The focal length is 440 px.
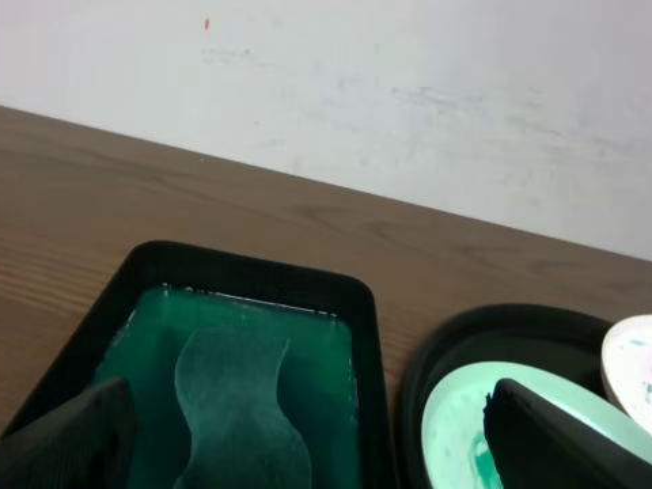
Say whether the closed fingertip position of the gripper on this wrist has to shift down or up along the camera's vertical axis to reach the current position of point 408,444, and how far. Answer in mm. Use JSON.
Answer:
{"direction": "down", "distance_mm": 89}

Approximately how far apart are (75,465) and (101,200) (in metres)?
0.424

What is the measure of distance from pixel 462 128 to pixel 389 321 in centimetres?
28.7

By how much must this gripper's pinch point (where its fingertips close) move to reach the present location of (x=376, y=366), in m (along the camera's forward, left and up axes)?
(0.209, -0.039, -0.050)

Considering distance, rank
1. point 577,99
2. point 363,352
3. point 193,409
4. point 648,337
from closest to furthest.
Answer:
point 193,409
point 363,352
point 648,337
point 577,99

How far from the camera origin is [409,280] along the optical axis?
45.2 centimetres

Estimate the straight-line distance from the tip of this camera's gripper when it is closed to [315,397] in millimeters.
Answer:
217

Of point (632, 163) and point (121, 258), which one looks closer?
point (121, 258)

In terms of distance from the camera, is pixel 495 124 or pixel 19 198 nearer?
pixel 19 198

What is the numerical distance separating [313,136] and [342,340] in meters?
0.302

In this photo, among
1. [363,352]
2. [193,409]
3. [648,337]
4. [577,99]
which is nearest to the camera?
[193,409]

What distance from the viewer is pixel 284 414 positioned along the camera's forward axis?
26.0 centimetres

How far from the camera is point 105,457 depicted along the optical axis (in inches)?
3.27

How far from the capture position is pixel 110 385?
8.7 cm

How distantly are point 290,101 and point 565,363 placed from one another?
407 millimetres

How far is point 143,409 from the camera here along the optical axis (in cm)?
26.1

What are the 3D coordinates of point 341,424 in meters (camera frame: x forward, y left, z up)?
(0.287, -0.010, -0.117)

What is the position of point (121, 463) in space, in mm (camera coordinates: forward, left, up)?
(92, 44, -47)

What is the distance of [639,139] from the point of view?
54.5 centimetres

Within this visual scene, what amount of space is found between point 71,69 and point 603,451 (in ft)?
2.133

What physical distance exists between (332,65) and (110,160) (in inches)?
11.31

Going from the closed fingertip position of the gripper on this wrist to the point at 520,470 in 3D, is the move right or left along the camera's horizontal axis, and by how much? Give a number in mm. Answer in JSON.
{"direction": "right", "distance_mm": 41}

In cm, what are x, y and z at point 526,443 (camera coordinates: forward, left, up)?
(8.0, -3.6, -3.6)

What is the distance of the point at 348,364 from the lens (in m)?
0.333

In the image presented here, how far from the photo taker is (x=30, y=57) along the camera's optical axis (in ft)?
1.770

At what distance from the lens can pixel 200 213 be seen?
46.6 cm

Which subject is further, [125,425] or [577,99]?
[577,99]
